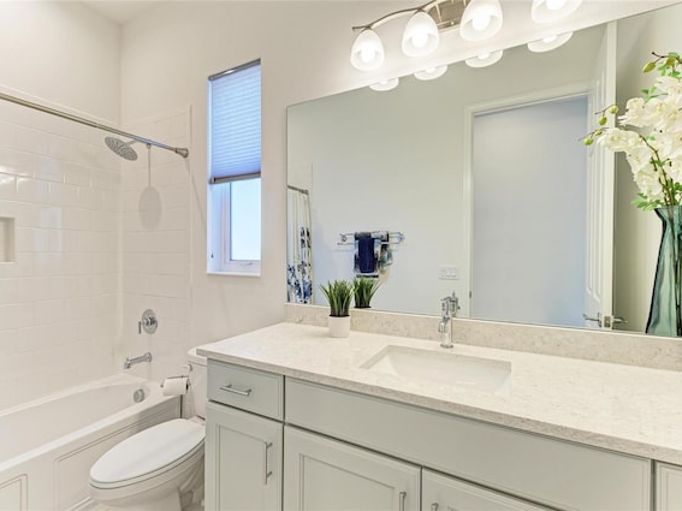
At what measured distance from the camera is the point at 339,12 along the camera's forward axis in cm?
149

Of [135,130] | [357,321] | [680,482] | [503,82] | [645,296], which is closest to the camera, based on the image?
[680,482]

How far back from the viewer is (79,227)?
2122 mm

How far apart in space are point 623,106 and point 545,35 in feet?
1.15

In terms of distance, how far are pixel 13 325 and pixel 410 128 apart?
7.44ft

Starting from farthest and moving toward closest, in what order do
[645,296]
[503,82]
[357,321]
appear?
[357,321], [503,82], [645,296]

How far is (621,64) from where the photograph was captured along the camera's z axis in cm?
104

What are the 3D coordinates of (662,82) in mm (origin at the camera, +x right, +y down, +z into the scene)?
(733, -396, 781)

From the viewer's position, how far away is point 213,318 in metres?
1.90

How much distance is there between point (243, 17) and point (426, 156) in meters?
1.25

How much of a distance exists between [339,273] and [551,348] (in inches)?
33.3

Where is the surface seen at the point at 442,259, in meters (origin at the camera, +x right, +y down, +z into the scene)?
(0.39, 0.01, 1.32)

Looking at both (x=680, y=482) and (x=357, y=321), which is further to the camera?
(x=357, y=321)

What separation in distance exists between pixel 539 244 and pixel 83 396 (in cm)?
255

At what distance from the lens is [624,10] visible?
105 centimetres

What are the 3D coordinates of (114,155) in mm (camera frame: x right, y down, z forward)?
(-1523, -674, 2300)

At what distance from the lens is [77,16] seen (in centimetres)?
209

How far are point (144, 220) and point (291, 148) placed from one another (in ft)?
3.98

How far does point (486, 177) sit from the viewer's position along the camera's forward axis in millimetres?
1256

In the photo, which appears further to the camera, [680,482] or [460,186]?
[460,186]

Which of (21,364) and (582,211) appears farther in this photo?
(21,364)

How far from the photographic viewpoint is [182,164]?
6.66ft

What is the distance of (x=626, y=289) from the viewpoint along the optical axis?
1.04 m
